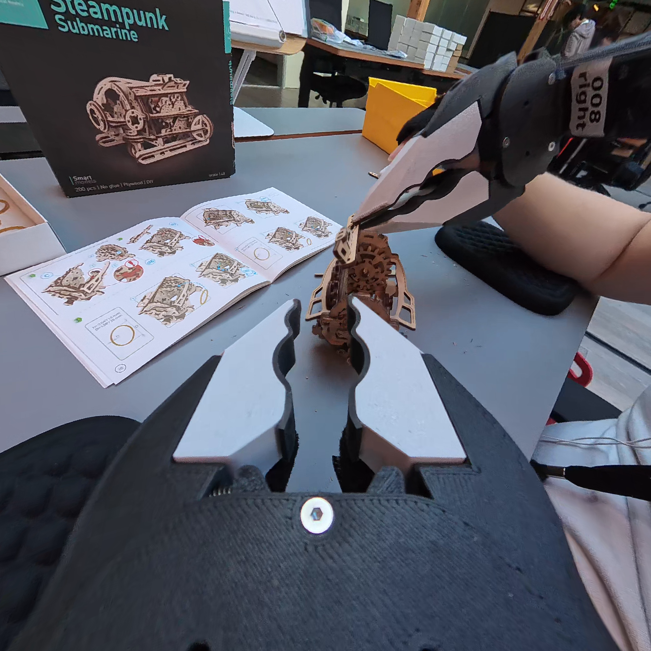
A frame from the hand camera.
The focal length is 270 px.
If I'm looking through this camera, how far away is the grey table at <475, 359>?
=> 10.2 in.
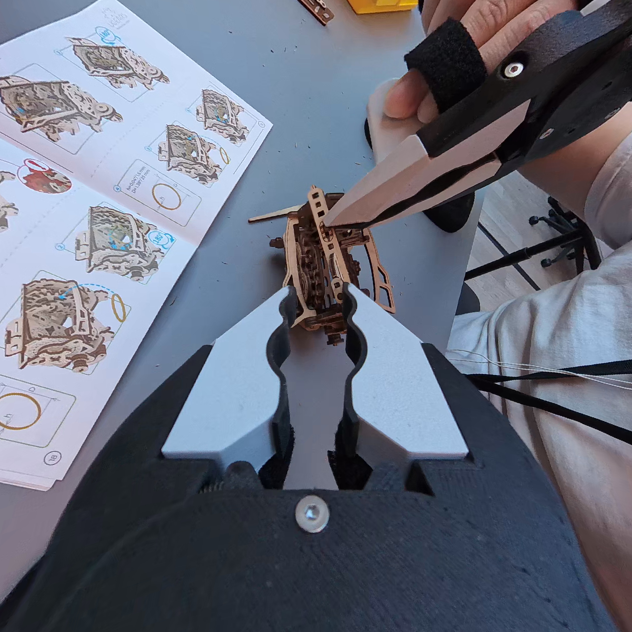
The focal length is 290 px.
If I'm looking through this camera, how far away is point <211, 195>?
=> 8.3 in.
